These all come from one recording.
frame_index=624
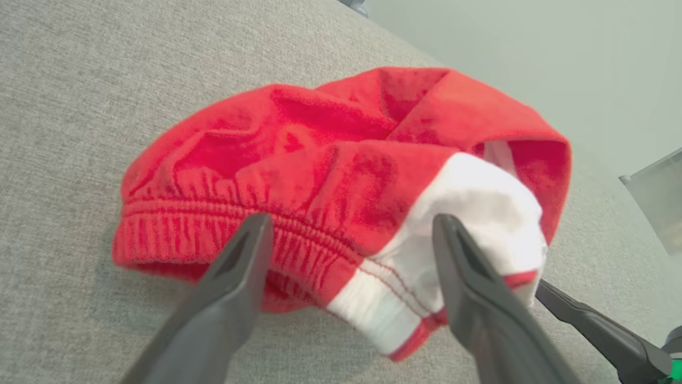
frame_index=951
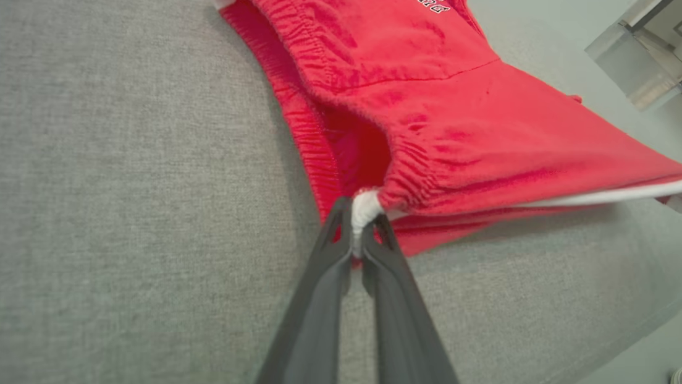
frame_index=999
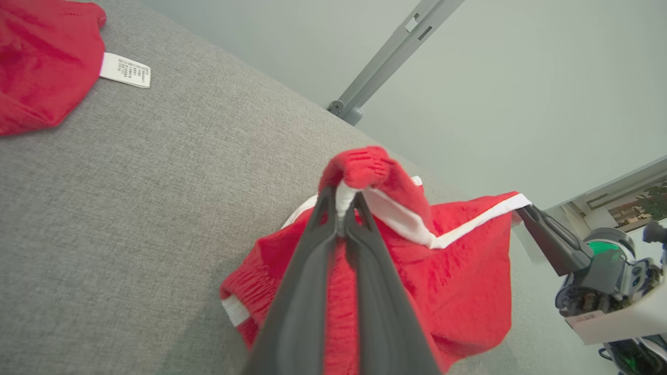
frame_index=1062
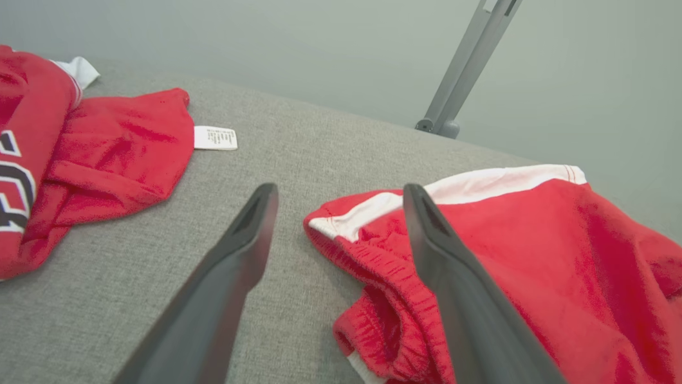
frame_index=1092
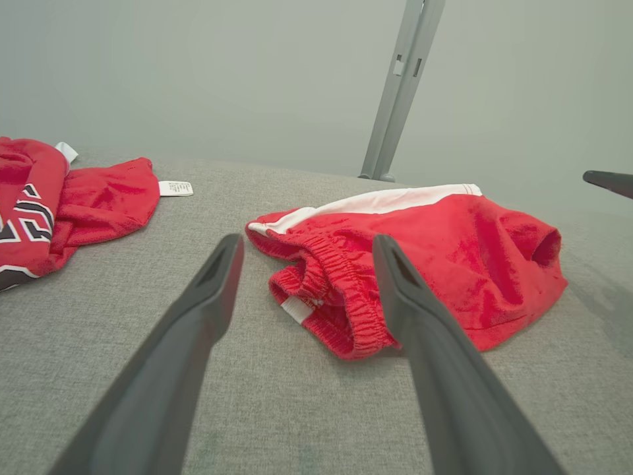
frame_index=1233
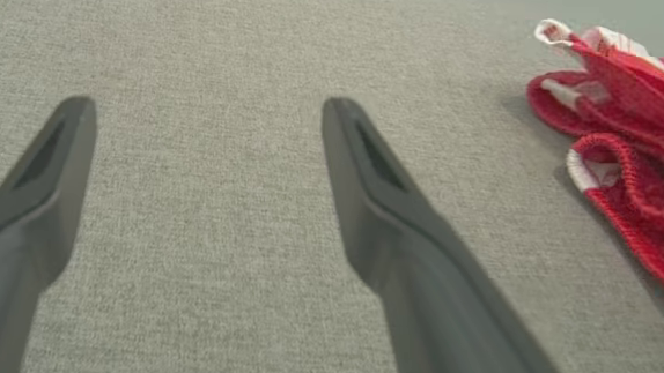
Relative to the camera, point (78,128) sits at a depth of 9.0 centimetres.
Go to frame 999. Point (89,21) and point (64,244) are 16.6 centimetres apart.
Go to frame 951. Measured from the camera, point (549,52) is 38.0 centimetres away.
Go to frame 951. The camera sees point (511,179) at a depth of 15.4 centimetres.
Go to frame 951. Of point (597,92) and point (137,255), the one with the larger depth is point (597,92).
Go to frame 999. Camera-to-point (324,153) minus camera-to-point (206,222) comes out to 11.2 centimetres.
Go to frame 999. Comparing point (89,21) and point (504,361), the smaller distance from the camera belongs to point (89,21).
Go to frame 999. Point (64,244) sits 11.6 centimetres from the camera.
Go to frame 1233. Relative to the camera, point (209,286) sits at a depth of 19.1 centimetres.
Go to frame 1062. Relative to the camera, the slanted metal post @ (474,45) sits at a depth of 56.5 centimetres.
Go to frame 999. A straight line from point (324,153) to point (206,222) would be 14.5 centimetres long.
